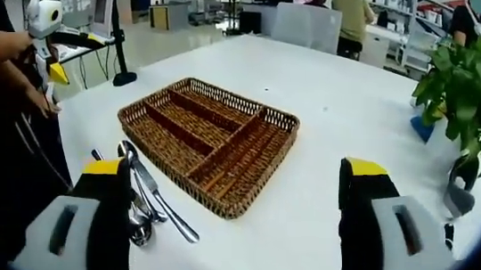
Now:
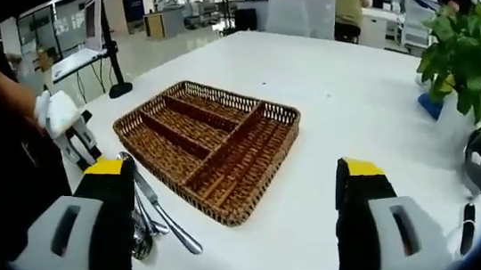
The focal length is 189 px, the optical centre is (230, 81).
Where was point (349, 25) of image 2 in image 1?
[352, 41]
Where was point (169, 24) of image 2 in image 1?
[174, 17]
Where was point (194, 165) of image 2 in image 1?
[196, 159]
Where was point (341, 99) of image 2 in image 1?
[337, 112]
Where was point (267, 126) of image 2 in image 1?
[267, 130]
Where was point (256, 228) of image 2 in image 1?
[253, 223]
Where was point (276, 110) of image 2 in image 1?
[277, 116]
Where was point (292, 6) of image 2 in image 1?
[298, 16]
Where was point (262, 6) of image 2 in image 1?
[268, 11]
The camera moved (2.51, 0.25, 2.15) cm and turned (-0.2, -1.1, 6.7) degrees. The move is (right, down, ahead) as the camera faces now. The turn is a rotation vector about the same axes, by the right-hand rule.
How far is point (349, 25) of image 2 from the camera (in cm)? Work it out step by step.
Same point in image 1: (352, 41)
Lens distortion: too large to triangulate
Estimated depth ≈ 183.4 cm
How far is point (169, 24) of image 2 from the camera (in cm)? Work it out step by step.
Same point in image 1: (174, 17)
Lens distortion: too large to triangulate
Estimated depth ≈ 496.8 cm
